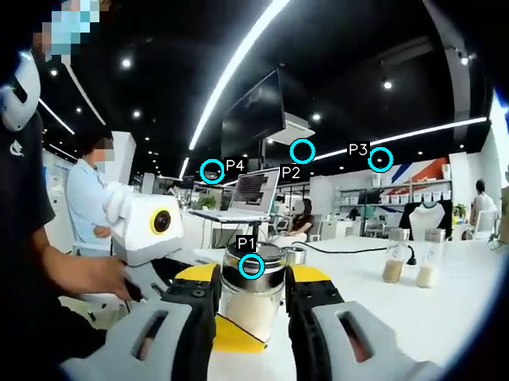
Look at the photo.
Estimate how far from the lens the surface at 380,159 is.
4.08 metres
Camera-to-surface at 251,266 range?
0.09 metres
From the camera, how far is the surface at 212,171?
6.50 metres
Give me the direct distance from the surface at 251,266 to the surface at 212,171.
6.66 metres
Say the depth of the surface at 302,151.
4.94 metres
